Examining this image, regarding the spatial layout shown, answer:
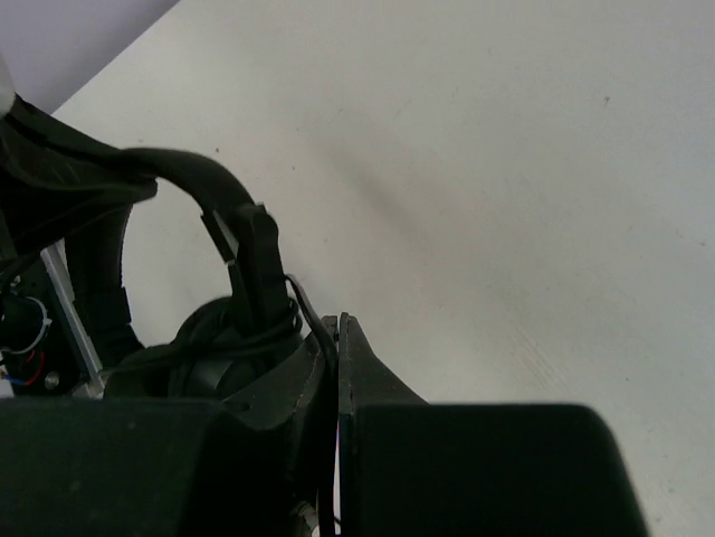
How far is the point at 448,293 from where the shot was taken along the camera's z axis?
0.393 metres

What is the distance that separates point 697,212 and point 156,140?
574mm

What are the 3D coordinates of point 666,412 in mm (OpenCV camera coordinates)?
(231, 103, 324)

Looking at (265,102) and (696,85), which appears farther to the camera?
(265,102)

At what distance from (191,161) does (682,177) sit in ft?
1.261

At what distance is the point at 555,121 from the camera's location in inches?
15.93

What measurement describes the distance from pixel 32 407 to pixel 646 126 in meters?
0.466

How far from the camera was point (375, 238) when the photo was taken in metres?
0.427

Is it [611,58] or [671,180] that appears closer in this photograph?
[671,180]

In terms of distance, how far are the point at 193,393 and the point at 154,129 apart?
1.478 ft

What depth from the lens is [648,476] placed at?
12.51 inches

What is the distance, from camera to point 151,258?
0.499 meters

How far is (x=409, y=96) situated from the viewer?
45.6cm

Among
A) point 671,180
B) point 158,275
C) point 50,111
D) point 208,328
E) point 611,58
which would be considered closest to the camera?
point 208,328

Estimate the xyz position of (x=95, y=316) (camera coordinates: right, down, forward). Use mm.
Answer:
(-168, 26, 277)

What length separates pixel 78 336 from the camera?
0.497m

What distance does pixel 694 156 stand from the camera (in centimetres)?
36.3
